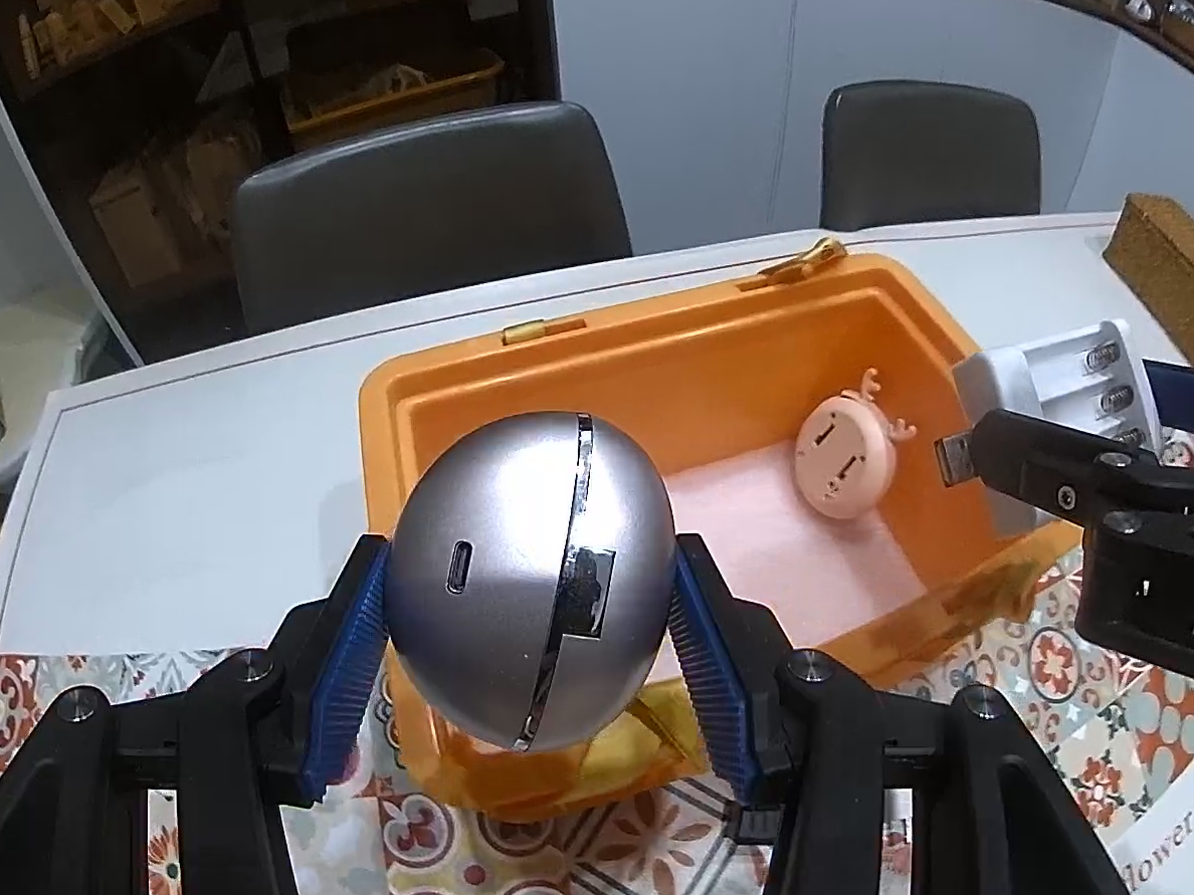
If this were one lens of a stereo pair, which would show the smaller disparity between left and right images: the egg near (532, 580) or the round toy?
the round toy
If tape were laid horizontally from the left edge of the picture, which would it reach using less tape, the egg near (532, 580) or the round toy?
the egg
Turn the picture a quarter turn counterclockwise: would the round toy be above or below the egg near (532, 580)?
above
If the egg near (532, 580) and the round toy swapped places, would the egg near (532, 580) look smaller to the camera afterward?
yes
